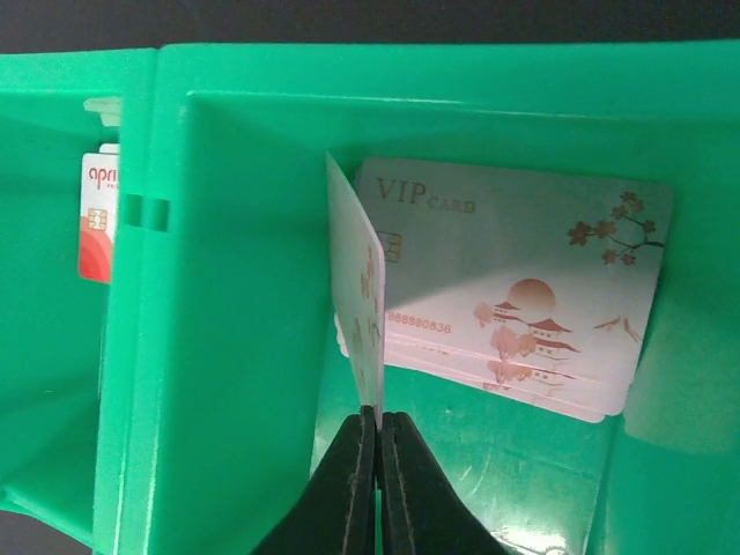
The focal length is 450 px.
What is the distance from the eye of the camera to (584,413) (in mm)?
127

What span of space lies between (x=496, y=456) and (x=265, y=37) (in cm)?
17.3

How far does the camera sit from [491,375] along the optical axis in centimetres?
13.2

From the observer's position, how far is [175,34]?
191 millimetres

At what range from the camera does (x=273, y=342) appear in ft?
0.439

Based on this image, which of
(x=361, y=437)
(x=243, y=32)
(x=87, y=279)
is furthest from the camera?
(x=87, y=279)

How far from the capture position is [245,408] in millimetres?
127

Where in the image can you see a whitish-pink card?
(355, 288)

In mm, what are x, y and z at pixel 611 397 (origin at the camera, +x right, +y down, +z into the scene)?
(66, 32, 121)

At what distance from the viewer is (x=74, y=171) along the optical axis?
0.192 m

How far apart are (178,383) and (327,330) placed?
0.068 metres

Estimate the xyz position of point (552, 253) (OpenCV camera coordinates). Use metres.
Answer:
(0.050, -0.007, 0.122)

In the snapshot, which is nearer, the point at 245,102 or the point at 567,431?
the point at 245,102

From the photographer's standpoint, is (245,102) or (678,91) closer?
(678,91)

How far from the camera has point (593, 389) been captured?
122 millimetres

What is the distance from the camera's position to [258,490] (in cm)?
14.1

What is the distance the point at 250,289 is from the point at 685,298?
0.351ft

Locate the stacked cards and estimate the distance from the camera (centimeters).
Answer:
[520,288], 12.6 centimeters

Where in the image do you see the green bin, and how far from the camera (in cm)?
(231, 231), 10.8 cm

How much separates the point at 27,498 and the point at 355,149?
19.1 centimetres
